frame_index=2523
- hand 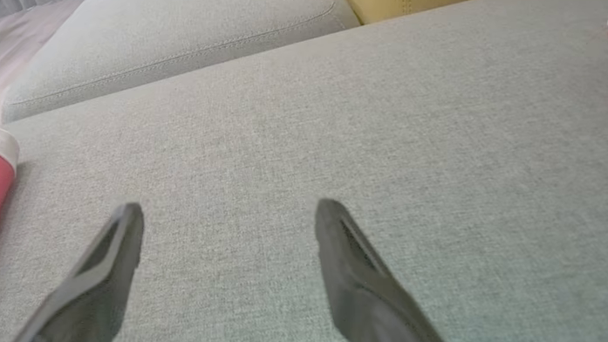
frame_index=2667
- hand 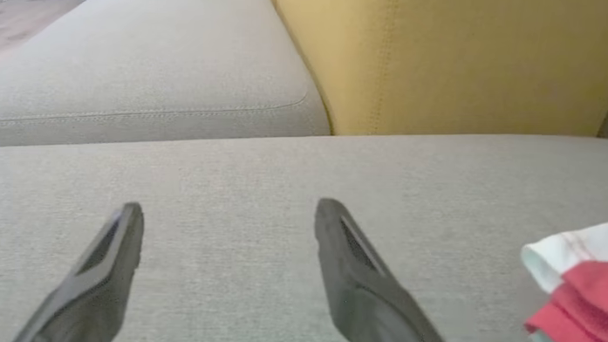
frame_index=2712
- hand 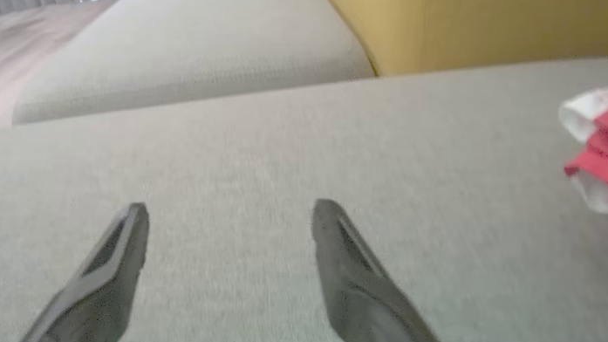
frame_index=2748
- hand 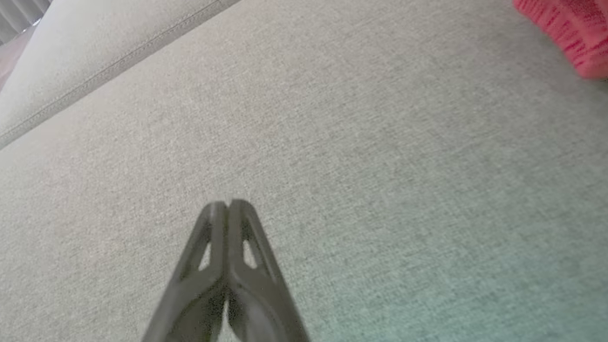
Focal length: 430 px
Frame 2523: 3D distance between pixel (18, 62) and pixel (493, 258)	248.1 cm
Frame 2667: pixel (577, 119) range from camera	55.4 cm
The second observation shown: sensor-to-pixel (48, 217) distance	25.5 cm
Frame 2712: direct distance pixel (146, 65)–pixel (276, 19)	22.9 cm
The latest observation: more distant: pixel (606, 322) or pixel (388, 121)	pixel (388, 121)
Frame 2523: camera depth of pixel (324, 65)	33.3 cm
